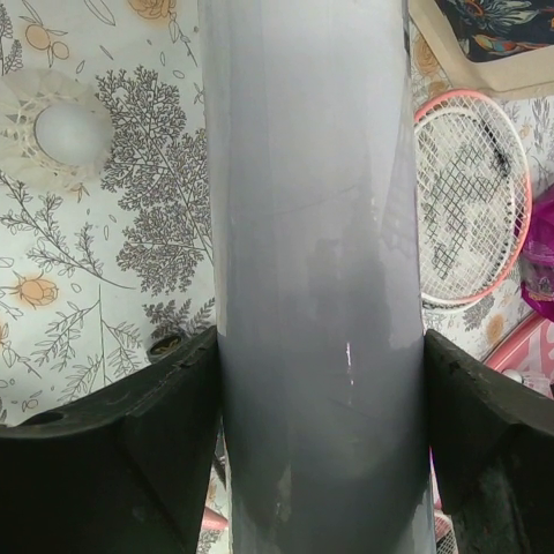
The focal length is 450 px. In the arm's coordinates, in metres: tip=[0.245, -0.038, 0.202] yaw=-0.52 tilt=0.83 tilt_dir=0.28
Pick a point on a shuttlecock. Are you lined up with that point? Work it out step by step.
Shuttlecock: pixel (43, 126)
Going straight down, the gripper lands at: (322, 339)
Offset right in the image ≈ -0.057 m
Offset up in the image ≈ 0.068 m
Image right, in the arm's axes = (cos(yaw), sin(yaw)) = (cos(-0.52), sin(-0.52)) = (0.868, -0.497)
Image up, in the arm's axes = (-sin(yaw), cos(yaw)) = (0.497, 0.868)
Move = offset right × image right + offset up × image up = -0.057 × (0.868, -0.497) + 0.068 × (0.497, 0.868) = (-0.016, 0.087) m
Goal = tip + move = (0.245, -0.038) + (-0.016, 0.087) = (0.229, 0.049) m
Length of the move = √((-0.016)² + 0.087²) = 0.088 m
Lined up (within 0.02 m)? 0.088 ≥ 0.02, so no
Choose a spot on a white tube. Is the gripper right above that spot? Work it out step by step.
White tube: pixel (312, 172)
Going straight down, the gripper lands at: (322, 339)
Offset right in the image ≈ -0.019 m
Offset up in the image ≈ 0.056 m
Image right, in the arm's axes = (cos(yaw), sin(yaw)) = (cos(-0.52), sin(-0.52)) = (0.868, -0.497)
Image up, in the arm's axes = (-sin(yaw), cos(yaw)) = (0.497, 0.868)
Move = offset right × image right + offset up × image up = -0.019 × (0.868, -0.497) + 0.056 × (0.497, 0.868) = (0.011, 0.058) m
Goal = tip + move = (0.245, -0.038) + (0.011, 0.058) = (0.256, 0.020) m
Length of the move = √(0.011² + 0.058²) = 0.059 m
Lined up (within 0.02 m)? 0.059 ≥ 0.02, so no
